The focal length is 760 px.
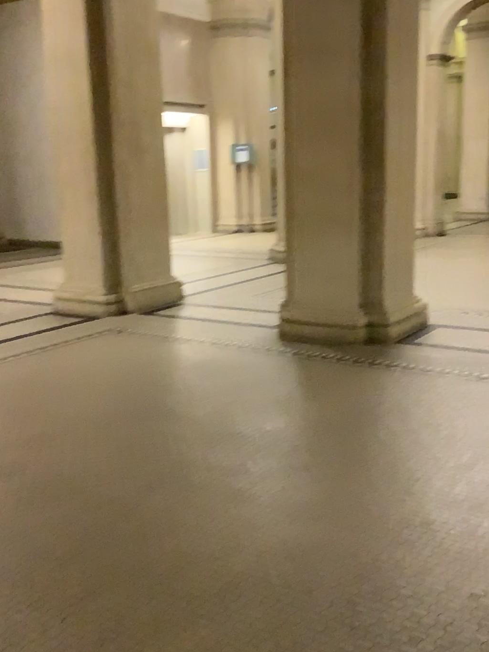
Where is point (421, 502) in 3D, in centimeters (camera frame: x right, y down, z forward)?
(73, 73, 314)

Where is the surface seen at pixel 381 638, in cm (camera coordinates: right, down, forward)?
(40, 91, 224)

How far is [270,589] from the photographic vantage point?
2.53 m

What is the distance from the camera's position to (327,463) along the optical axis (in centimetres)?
358

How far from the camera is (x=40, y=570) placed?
2.69m

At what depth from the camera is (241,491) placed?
10.8ft

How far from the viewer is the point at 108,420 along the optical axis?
13.9 ft

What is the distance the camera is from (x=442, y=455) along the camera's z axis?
11.9 feet

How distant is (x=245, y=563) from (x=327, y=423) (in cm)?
152

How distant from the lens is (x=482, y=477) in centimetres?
336

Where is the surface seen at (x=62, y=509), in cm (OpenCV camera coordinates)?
(-75, 75, 316)

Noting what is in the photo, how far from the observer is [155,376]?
498 centimetres

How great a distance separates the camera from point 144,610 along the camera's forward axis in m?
2.43
